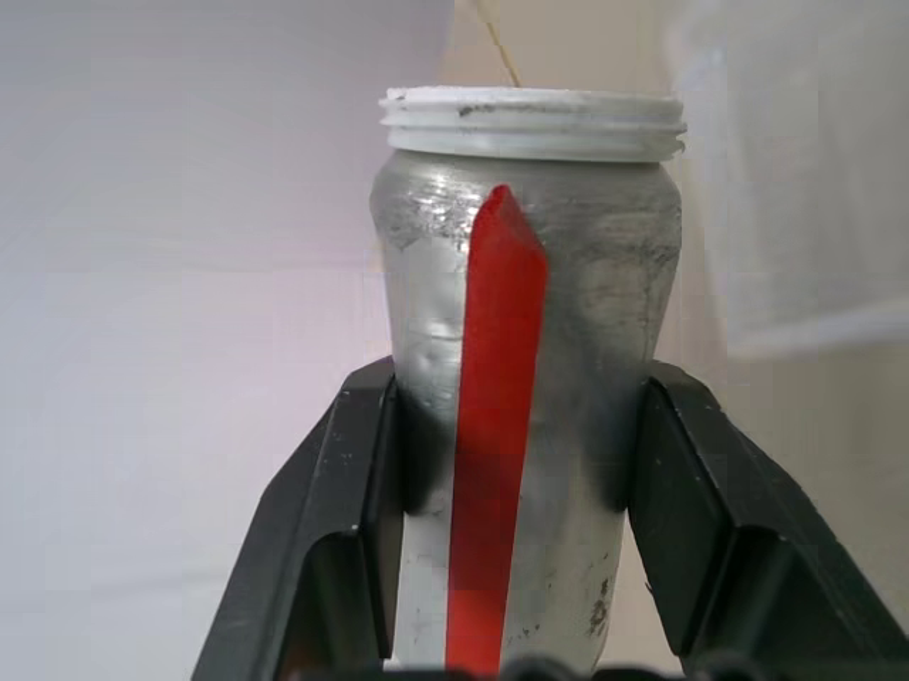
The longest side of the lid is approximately 38 millimetres.
